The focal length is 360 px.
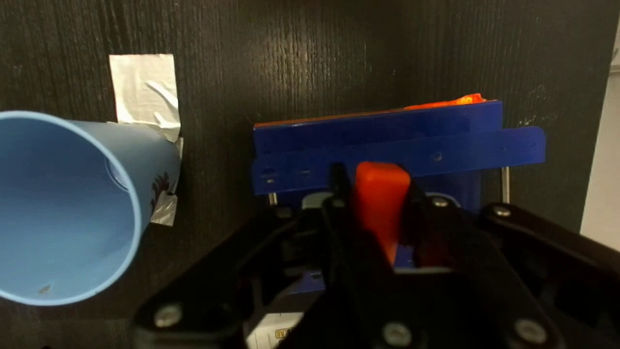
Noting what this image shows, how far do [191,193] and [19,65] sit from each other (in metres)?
0.169

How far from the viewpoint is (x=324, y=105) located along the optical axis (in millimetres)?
301

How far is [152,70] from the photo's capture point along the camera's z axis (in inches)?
11.44

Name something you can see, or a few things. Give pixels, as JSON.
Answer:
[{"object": "cup", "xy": [145, 155]}, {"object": "orange-handled screwdriver", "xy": [382, 187]}]

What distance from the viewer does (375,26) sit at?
0.962 ft

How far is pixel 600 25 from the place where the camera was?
0.989 ft

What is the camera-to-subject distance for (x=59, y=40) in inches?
11.22

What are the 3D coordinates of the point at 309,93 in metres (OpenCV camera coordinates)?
(-0.001, -0.069, 0.299)

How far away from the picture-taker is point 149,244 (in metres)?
0.316

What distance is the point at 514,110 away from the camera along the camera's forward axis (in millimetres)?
310

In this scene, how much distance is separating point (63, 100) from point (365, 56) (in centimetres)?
25.2

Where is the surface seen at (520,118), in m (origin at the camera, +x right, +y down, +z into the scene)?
(0.183, -0.050, 0.311)

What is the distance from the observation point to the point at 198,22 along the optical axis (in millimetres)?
286

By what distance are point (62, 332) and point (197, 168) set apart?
202 mm

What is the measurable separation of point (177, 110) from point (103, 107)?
0.059m
